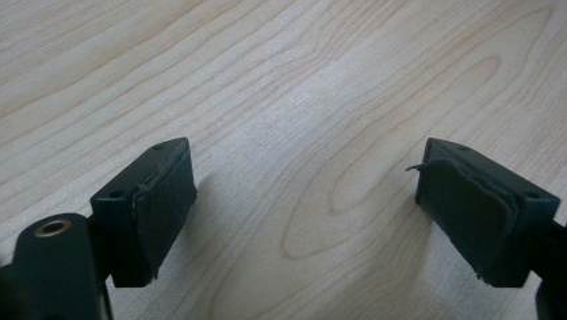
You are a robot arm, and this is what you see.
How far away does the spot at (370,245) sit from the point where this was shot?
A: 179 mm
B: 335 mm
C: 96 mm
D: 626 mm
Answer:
C
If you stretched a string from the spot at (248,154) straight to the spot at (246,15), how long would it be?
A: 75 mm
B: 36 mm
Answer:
A
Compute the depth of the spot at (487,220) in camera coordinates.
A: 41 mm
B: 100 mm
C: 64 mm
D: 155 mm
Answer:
C
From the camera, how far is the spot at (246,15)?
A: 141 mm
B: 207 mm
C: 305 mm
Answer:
A
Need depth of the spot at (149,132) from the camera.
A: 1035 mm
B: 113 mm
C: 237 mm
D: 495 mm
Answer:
B
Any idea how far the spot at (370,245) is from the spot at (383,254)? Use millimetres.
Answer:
5 mm
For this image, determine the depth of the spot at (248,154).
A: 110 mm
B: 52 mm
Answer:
A
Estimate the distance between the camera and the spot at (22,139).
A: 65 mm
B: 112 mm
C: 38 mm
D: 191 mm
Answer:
B
